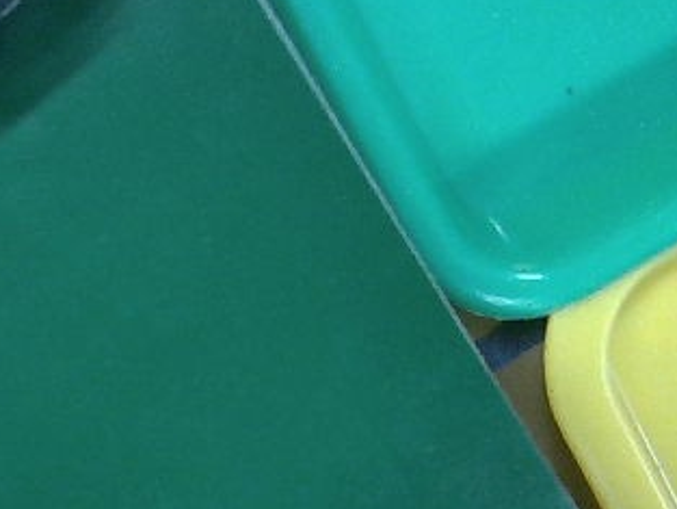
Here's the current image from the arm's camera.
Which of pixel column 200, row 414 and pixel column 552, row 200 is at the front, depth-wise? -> pixel column 200, row 414
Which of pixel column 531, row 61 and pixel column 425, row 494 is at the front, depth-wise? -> pixel column 425, row 494
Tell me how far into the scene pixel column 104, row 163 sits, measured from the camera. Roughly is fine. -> around 163 mm
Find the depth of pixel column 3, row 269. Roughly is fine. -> around 162 mm
